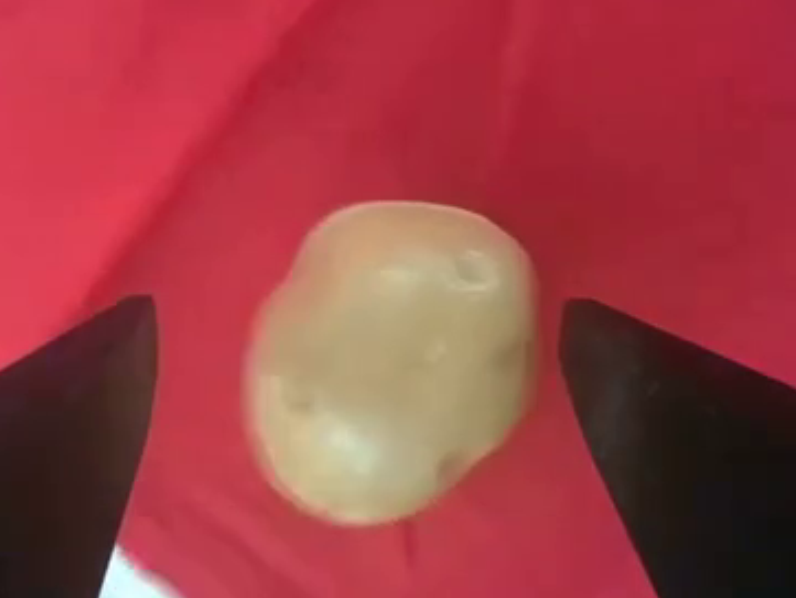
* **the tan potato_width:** 4 cm.
